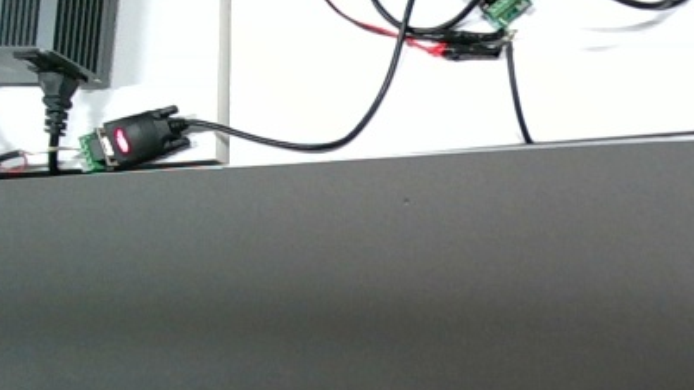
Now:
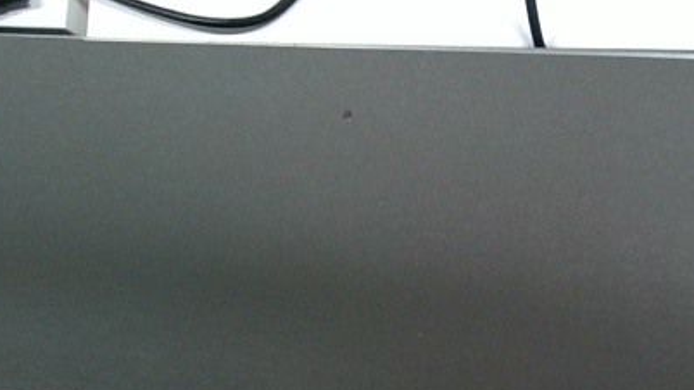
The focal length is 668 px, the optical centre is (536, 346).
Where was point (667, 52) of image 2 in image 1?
[614, 138]
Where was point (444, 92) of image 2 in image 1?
[467, 180]
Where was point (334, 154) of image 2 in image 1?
[398, 228]
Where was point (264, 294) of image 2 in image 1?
[360, 324]
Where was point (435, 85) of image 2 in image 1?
[461, 176]
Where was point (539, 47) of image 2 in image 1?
[529, 144]
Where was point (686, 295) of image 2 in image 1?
[638, 302]
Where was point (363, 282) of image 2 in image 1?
[424, 311]
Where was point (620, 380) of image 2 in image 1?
[599, 362]
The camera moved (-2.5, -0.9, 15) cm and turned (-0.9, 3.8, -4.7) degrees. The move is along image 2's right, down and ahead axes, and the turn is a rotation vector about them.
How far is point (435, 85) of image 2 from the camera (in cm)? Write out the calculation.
Same point in image 1: (461, 176)
Lens distortion: small
Corrected for the turn = (461, 176) rotated by (0.9, -3.8, 4.7) degrees = (430, 156)
Shift in y = 156 - 85 = 71 px
Pixels from centre = 156 - 346 = -190 px
Depth = (focal length * move down - pixels from centre * move ahead) / shift = (668 * (-0.9) - (-190) * 15) / 71 = (-601.2 - (-2850)) / 71 = 2248.8 / 71 = 31.7 cm
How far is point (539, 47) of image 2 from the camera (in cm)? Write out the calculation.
Same point in image 1: (529, 144)
Lens distortion: small
Corrected for the turn = (529, 144) rotated by (0.9, -3.8, 4.7) degrees = (502, 130)
Shift in y = 130 - 47 = 83 px
Pixels from centre = 130 - 346 = -216 px
Depth = (focal length * move down - pixels from centre * move ahead) / shift = (668 * (-0.9) - (-216) * 15) / 83 = (-601.2 - (-3240)) / 83 = 2638.8 / 83 = 31.8 cm
